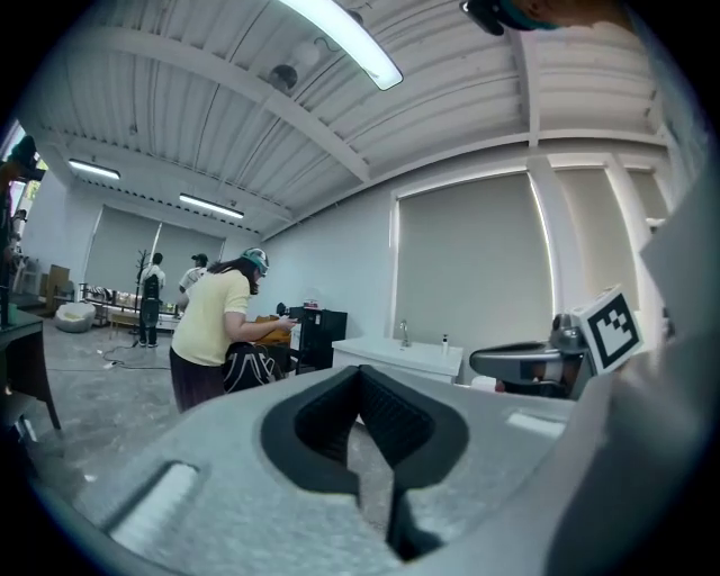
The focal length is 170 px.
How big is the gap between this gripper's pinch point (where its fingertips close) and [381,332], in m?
1.706

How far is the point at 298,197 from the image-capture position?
269.1cm

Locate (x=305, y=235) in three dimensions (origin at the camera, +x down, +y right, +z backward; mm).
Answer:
(-917, -1002, -3022)

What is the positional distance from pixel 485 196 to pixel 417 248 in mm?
919

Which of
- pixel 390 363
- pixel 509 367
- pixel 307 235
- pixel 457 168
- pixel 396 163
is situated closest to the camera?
pixel 509 367

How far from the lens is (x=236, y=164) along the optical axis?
1.790 m

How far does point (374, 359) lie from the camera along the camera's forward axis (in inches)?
46.82

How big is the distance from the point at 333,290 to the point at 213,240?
347.0cm

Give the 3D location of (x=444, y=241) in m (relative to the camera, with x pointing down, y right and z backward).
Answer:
(-0.451, 0.887, -1.624)

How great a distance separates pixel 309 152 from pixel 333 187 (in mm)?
716

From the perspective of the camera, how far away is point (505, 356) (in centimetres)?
14.4

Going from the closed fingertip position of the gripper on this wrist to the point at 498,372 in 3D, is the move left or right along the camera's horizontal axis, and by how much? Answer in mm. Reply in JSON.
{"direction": "right", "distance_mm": 148}

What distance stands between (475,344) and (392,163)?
213.5cm

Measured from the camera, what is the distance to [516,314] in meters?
1.129

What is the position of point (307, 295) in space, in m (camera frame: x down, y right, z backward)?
(0.143, -0.701, -2.251)

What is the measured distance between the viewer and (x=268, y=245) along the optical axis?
4158 millimetres

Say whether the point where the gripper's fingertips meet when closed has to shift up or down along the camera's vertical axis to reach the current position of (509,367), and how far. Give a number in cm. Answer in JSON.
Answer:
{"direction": "down", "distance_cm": 3.5}

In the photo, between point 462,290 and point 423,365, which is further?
point 462,290

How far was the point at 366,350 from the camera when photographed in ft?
4.131

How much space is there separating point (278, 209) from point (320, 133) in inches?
78.43

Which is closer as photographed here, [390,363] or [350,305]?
[390,363]

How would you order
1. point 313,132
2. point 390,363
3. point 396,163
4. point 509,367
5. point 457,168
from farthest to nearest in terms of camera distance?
point 396,163
point 457,168
point 313,132
point 390,363
point 509,367

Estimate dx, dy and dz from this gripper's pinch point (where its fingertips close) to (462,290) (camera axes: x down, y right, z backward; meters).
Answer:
(0.003, 0.964, -1.341)

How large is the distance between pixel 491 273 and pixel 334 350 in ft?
5.159

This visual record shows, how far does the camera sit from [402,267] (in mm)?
1883

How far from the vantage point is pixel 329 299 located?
233.2 cm

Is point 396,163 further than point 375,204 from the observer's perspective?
No
